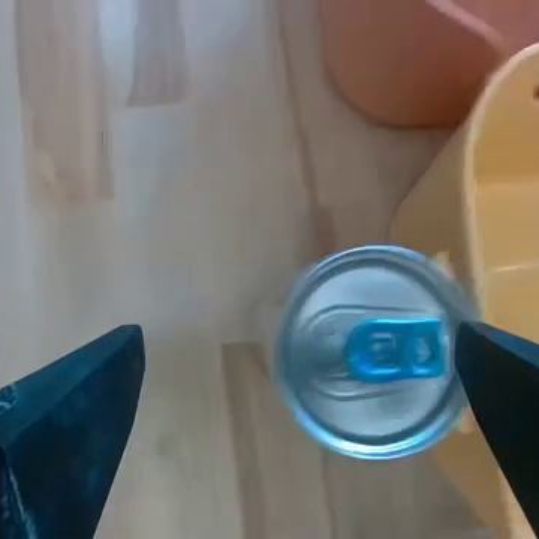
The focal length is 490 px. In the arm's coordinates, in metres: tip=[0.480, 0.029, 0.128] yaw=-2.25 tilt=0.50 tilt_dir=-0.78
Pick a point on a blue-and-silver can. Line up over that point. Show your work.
Blue-and-silver can: pixel (378, 306)
Spot straight below the gripper: (309, 350)
Offset right in the picture ≈ 0.017 m
Offset up in the picture ≈ 0.010 m
Picture right, in the arm's axes = (cos(yaw), sin(yaw)) = (cos(-2.25), sin(-2.25)) = (-0.628, -0.778)
Picture up, in the arm's axes = (-sin(yaw), cos(yaw)) = (0.778, -0.628)
Move = offset right × picture right + offset up × picture up = 0.017 × (-0.628, -0.778) + 0.010 × (0.778, -0.628) = (-0.003, -0.020) m
New position = tip + move = (0.480, 0.029) + (-0.003, -0.020) = (0.477, 0.009) m
Length of the move = √((-0.003)² + (-0.020)²) = 0.02022 m
Lined up to begin with (within 0.02 m)? 0.02022 ≥ 0.02, so no
